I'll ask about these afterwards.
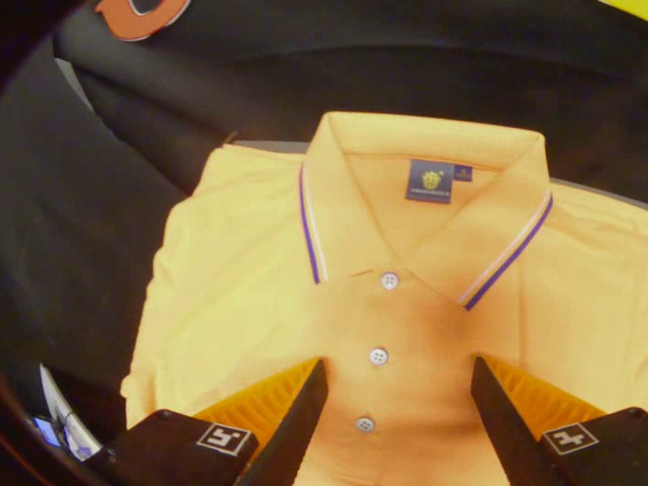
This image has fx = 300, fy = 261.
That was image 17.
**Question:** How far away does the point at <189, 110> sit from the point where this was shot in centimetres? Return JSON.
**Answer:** {"answer_cm": 63.9}

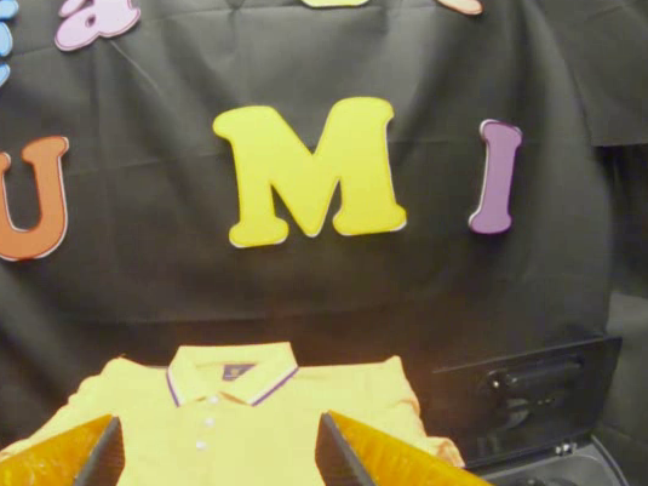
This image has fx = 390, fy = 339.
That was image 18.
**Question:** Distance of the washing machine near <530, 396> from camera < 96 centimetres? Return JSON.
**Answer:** {"answer": true}

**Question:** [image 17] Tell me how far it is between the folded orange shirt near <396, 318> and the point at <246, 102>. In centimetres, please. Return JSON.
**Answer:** {"answer_cm": 66.1}

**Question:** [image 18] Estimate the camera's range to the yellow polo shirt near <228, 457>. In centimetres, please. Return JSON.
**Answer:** {"answer_cm": 27.5}

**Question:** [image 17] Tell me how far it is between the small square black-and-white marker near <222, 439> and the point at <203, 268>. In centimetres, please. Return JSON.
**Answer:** {"answer_cm": 13.0}

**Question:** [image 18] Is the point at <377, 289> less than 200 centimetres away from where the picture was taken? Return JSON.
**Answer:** {"answer": true}

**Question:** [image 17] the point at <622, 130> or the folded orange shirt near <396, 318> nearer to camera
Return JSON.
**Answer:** {"answer": "folded orange shirt near <396, 318>"}

